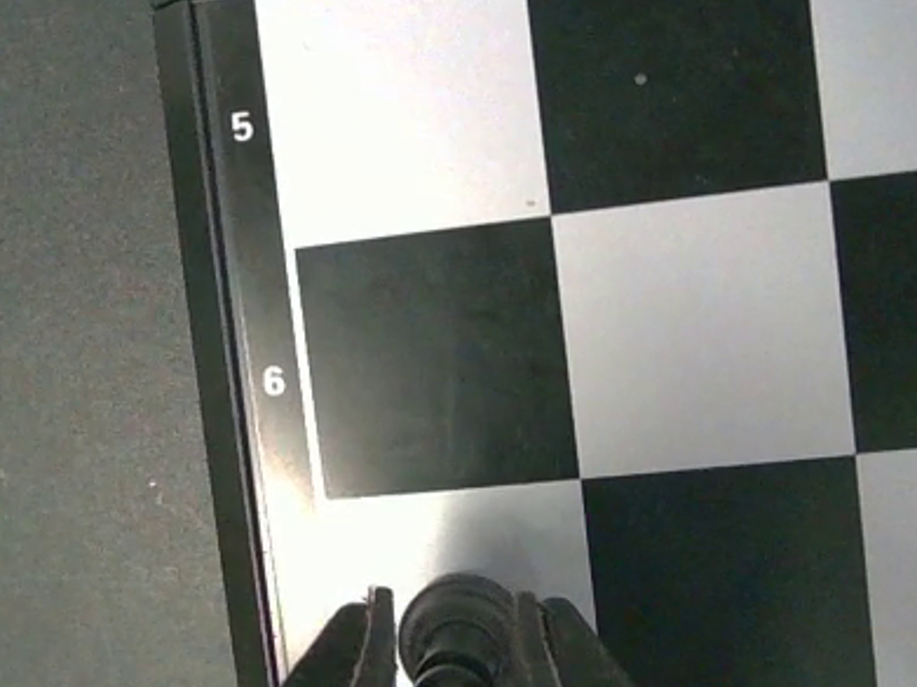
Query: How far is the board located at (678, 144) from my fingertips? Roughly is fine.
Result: 6 cm
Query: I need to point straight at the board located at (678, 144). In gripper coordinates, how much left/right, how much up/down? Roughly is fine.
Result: right by 3 cm / up by 4 cm
